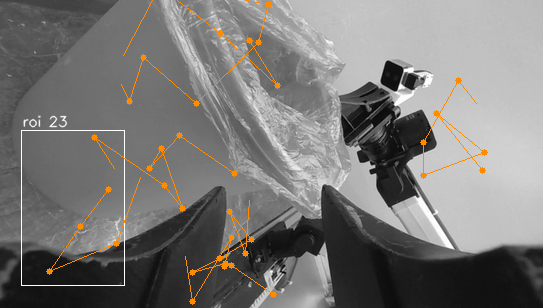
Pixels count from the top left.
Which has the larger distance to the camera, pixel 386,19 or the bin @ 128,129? Pixel 386,19.
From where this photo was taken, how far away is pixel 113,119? 8.3 inches.
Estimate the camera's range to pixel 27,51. 12.3 inches.
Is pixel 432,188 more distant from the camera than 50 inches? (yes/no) No.
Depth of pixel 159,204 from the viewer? 11.1 inches.
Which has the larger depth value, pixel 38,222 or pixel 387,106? Pixel 387,106.
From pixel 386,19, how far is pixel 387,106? 20.3 inches.
